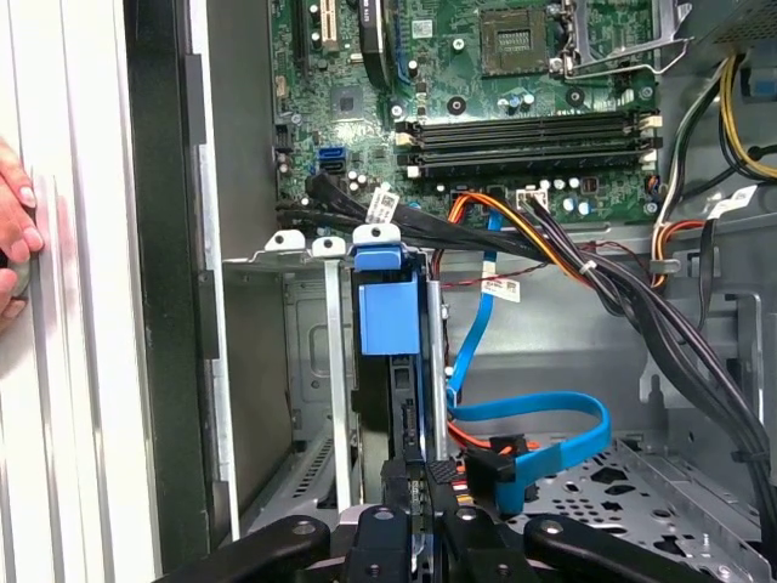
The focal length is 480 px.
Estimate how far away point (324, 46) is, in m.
0.31
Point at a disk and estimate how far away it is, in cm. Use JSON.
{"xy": [389, 313], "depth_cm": 17.8}
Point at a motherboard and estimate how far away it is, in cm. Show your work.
Position in the image: (486, 73)
Edge pixels: (274, 111), (656, 111)
Size in pixels = 656 - 274 = 382 px
Actual size: about 24.2 cm
Distance from the camera = focal length * actual size / size in pixels = 480 * 24.2 / 382 = 30.4 cm
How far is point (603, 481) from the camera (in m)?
0.27
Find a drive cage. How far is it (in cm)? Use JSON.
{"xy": [334, 366], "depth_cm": 18.3}
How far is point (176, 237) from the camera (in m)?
0.17
